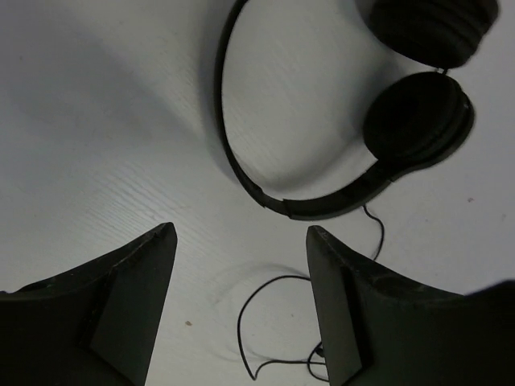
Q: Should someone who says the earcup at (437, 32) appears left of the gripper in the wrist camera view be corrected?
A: yes
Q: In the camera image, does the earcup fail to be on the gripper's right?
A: no
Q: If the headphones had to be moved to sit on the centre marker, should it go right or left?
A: left
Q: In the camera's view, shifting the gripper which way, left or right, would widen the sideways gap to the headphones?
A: left
